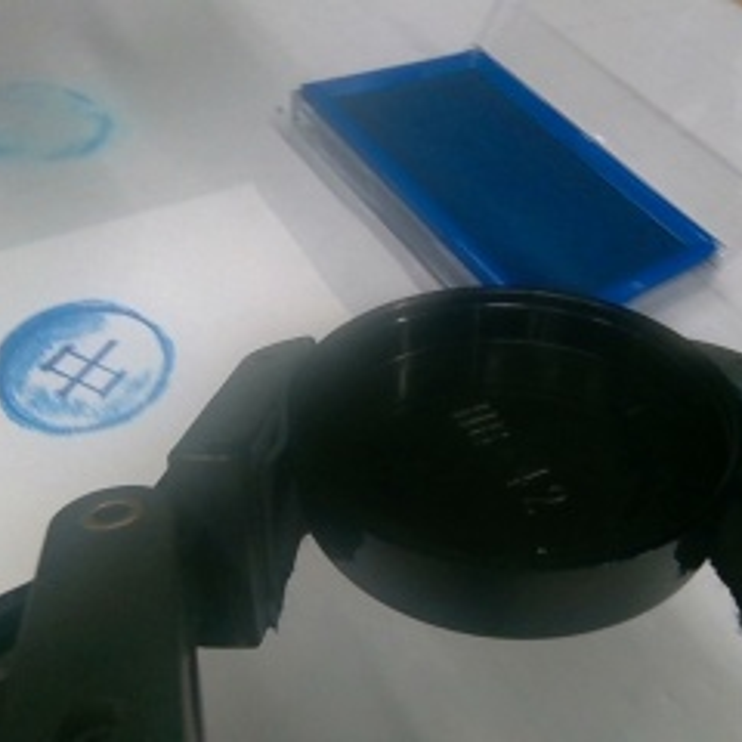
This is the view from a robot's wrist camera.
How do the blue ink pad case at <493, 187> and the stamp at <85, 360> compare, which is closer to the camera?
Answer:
stamp
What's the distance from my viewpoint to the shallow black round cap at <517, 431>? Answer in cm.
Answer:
10.7
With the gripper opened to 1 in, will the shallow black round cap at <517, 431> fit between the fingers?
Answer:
No.
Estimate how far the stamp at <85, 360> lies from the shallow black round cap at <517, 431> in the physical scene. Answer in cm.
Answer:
12.1
